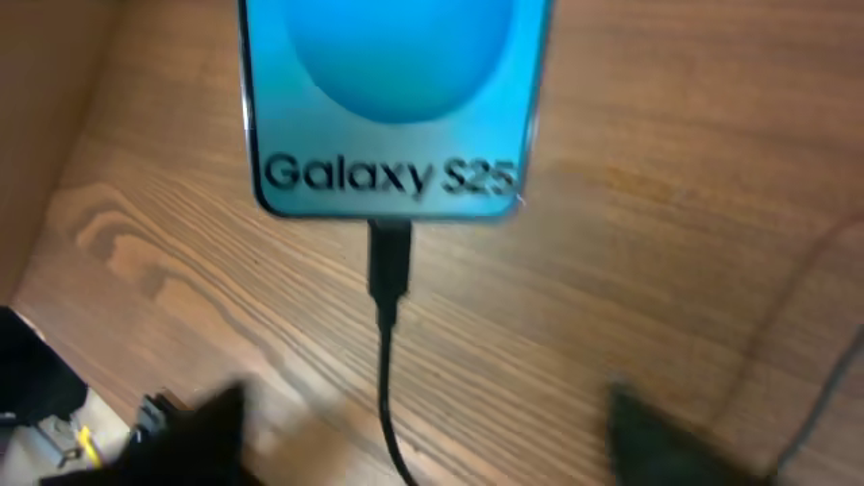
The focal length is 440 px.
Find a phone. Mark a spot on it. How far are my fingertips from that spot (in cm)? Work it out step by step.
Where the fingertips would meet: at (426, 402), depth ~ 9.5 cm
Phone: at (392, 83), depth ~ 10.2 cm
Ahead = object depth - fingertip depth = 10.2 - 9.5 = 0.7 cm
Right of the fingertips ~ -0.8 cm
Down from the fingertips ~ -7.2 cm
Total distance = sqrt(ahead**2 + right**2 + down**2) = sqrt(0.7**2 + (-0.8)**2 + (-7.2)**2) = 7.3 cm
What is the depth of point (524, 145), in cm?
11.2
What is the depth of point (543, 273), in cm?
32.2
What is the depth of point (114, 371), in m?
0.527
